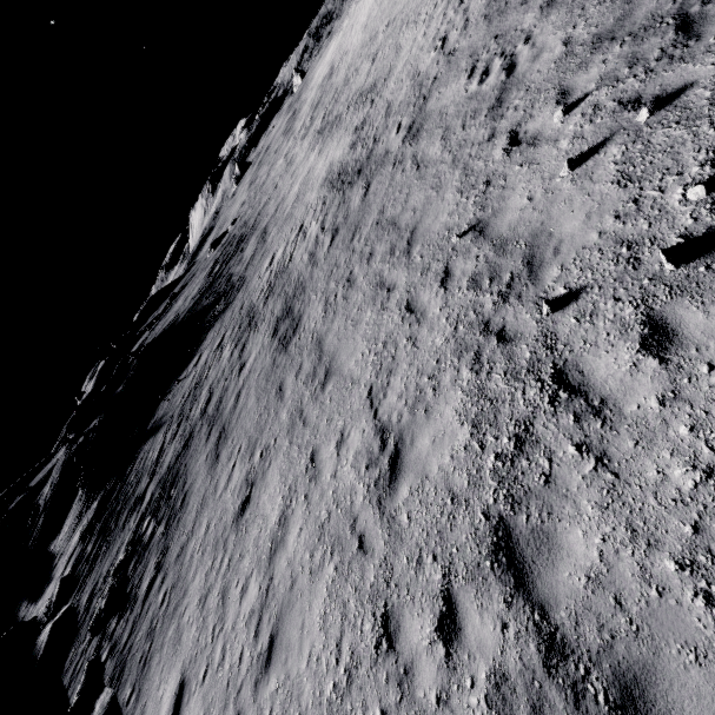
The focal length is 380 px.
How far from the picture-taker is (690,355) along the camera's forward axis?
12.8 feet

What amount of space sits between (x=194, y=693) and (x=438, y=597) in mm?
7201

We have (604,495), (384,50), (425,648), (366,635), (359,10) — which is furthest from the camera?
(359,10)

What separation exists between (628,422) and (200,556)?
459 inches

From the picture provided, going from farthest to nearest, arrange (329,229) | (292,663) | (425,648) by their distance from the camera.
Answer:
(329,229)
(292,663)
(425,648)

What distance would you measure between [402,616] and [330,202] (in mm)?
16789

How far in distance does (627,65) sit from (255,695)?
41.7 feet

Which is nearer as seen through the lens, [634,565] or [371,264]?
[634,565]

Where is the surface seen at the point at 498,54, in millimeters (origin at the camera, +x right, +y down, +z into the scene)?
(3893, -8356, 10299)

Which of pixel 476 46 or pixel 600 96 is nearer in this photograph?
pixel 600 96

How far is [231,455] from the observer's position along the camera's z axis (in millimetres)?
12988

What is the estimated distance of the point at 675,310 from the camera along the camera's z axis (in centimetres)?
417

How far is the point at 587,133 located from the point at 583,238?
233cm

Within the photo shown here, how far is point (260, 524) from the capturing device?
30.7ft

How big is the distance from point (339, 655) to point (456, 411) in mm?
4060

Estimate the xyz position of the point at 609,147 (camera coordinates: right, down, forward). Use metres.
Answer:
(3.95, -3.29, 5.89)

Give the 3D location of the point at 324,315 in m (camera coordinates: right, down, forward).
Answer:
(-1.07, -1.38, 12.16)

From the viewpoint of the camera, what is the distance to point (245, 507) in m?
10.4

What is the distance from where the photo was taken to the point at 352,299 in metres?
11.0

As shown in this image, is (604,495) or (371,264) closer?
(604,495)

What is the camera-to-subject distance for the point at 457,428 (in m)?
5.85

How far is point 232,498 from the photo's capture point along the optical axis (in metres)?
11.3

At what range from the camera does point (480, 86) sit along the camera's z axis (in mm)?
10394
